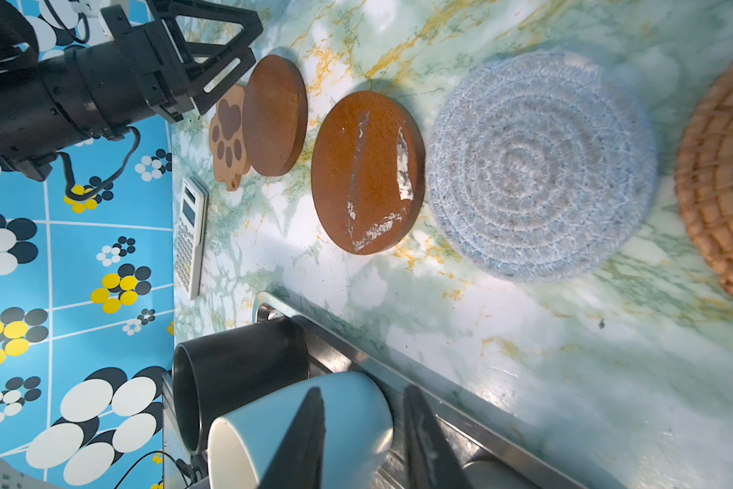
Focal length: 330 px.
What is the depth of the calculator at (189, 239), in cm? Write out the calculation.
Actual span ≈ 17.2 cm
Edges: (185, 290), (194, 180)
Apparent span = √((194 − 185)² + (290 − 180)²) = 110 px
Distance = focal length × actual span ÷ apparent span = 330 × 17.2 ÷ 110 = 51.6 cm
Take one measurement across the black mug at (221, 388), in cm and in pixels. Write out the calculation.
Actual span ≈ 12.5 cm
Edges: (174, 401), (309, 366)
Apparent span = √((309 − 174)² + (401 − 366)²) = 139 px
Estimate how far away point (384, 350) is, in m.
0.24
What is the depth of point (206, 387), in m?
0.25
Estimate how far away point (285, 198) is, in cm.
32.7
